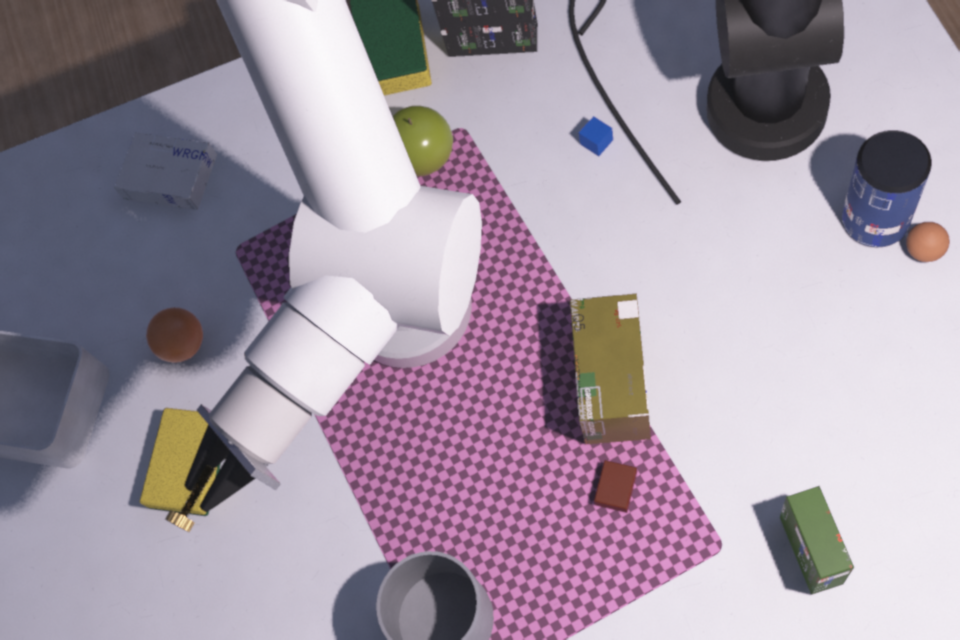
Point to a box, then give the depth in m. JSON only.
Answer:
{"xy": [816, 540], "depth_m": 1.053}

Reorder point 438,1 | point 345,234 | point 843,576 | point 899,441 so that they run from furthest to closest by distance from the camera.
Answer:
point 438,1
point 899,441
point 843,576
point 345,234

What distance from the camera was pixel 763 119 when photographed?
4.121 ft

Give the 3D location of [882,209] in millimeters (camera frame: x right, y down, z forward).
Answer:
(374, -103, 1154)

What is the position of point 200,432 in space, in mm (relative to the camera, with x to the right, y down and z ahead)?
(-278, 112, 1236)

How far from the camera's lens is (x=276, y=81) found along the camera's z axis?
2.586 ft

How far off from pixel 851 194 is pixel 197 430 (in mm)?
678

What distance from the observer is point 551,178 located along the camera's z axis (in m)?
1.314

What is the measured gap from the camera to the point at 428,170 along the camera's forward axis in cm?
130.1

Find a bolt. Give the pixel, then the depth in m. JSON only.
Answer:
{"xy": [195, 494], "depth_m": 0.859}

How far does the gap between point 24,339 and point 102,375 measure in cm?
8.5

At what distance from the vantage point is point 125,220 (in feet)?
4.505

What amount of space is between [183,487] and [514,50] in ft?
1.933

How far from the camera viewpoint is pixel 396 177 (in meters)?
0.826

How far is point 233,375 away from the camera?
50.46 inches

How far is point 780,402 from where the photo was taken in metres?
1.186

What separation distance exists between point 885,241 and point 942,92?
0.631 feet

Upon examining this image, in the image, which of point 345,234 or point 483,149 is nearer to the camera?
point 345,234

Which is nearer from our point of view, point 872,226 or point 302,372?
point 302,372
